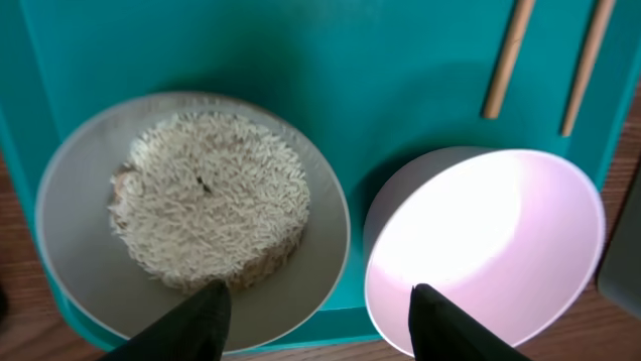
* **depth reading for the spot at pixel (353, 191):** 18.5cm
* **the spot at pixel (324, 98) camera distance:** 16.4cm
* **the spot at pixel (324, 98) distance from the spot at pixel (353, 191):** 5.4cm
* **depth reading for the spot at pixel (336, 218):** 15.1cm
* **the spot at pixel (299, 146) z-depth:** 15.0cm
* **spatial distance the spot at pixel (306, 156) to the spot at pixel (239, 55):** 5.7cm
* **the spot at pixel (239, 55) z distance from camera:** 15.3cm
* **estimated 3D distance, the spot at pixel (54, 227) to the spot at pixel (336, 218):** 11.6cm
